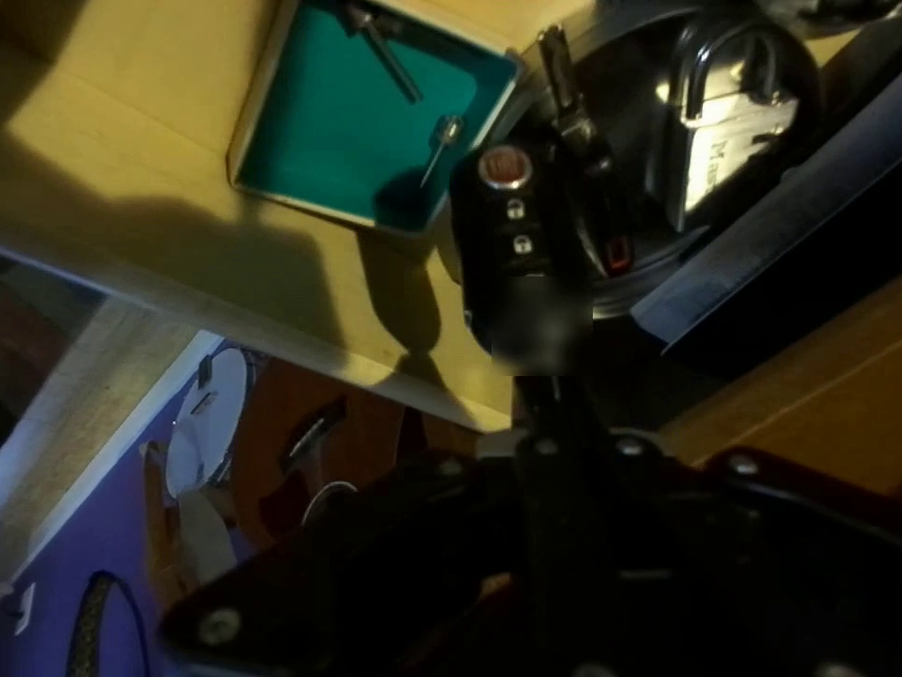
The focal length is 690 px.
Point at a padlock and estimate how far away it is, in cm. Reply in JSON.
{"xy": [725, 125], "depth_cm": 24.1}
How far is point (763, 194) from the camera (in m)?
0.241
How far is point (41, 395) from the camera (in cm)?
173.3
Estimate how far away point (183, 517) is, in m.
1.045
